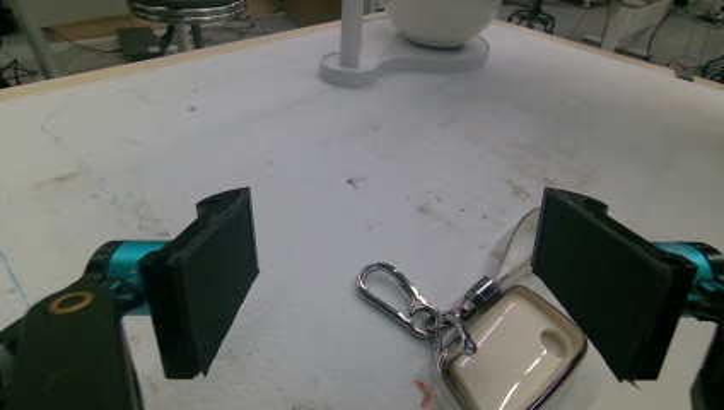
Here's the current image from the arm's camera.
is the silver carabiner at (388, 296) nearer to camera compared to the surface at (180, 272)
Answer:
Nope
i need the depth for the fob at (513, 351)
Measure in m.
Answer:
About 0.156 m
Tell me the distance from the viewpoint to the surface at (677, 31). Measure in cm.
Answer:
About 292.9 cm
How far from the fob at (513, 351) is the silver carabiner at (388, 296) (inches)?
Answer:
About 2.4 in
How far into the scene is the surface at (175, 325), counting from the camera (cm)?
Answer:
About 6.9 cm
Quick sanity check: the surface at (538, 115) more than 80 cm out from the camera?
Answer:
Nope
